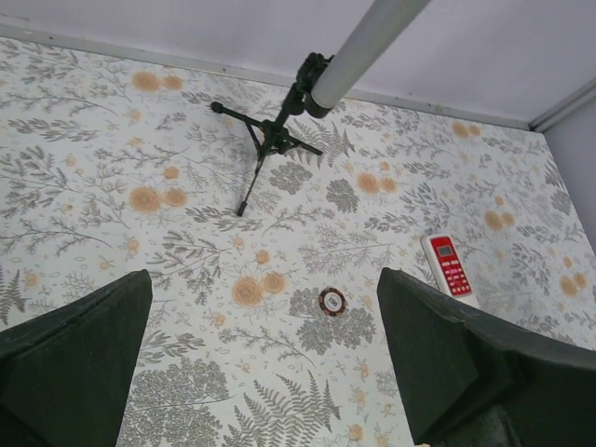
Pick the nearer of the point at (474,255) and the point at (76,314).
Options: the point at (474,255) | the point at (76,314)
the point at (76,314)

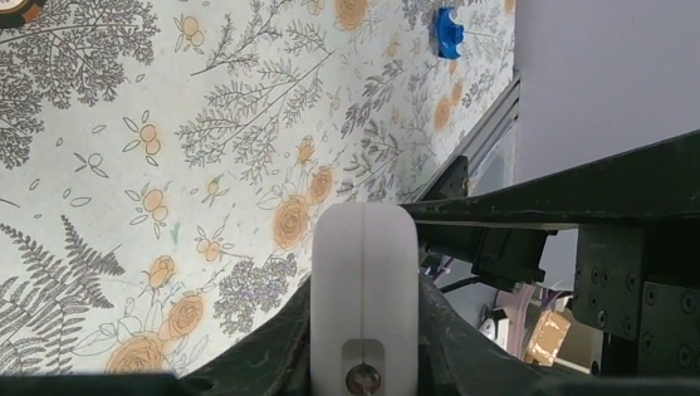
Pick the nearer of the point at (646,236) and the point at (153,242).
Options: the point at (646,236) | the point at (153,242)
the point at (646,236)

